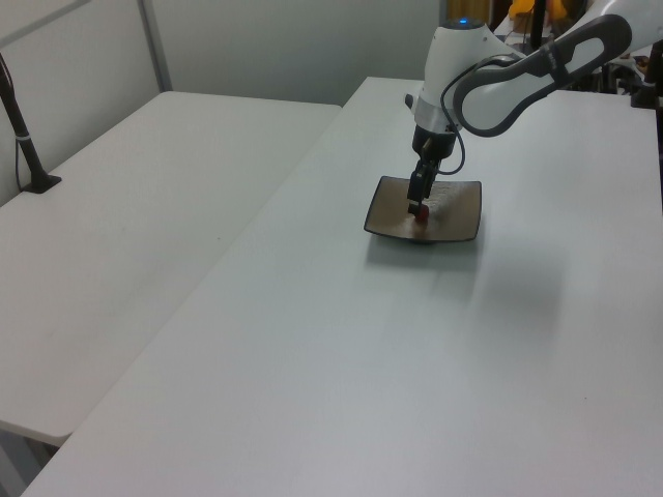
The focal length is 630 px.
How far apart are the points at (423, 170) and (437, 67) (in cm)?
18.6
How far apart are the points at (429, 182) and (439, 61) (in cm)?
23.0
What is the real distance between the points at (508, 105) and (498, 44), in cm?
13.8
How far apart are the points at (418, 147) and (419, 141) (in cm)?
1.2
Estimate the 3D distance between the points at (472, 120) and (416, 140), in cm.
18.4
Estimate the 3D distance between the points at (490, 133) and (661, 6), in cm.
27.4
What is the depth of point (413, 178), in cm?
112.7
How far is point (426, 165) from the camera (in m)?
1.138
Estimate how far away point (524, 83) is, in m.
0.908
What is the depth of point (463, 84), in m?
0.956
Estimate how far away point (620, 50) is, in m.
0.858
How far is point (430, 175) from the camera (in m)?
1.158
